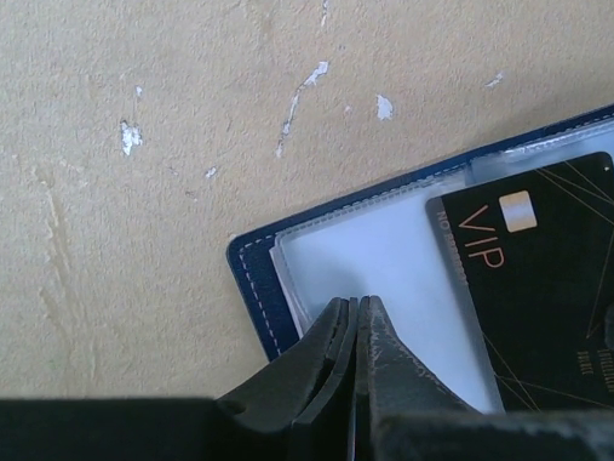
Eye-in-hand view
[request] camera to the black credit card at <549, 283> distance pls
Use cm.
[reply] 14.3 cm
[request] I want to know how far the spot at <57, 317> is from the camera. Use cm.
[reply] 15.2 cm
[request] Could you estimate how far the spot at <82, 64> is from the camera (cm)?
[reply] 14.5 cm
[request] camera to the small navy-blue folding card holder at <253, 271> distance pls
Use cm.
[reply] 15.3 cm
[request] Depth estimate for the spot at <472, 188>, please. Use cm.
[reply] 14.5 cm
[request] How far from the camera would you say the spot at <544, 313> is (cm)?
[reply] 14.5 cm
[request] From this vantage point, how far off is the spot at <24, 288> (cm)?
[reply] 15.1 cm
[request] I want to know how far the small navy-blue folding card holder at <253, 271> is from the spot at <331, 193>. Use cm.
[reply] 3.2 cm
